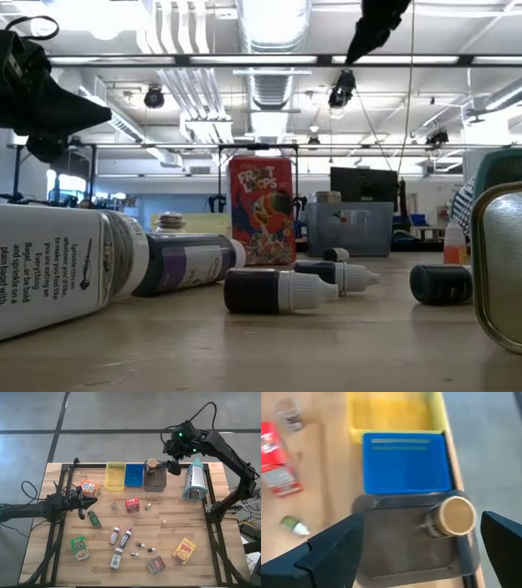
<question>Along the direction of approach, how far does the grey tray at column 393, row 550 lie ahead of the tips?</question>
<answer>About 25.4 cm.</answer>
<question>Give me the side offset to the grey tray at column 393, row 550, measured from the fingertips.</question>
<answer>3.4 cm to the left, approximately.</answer>
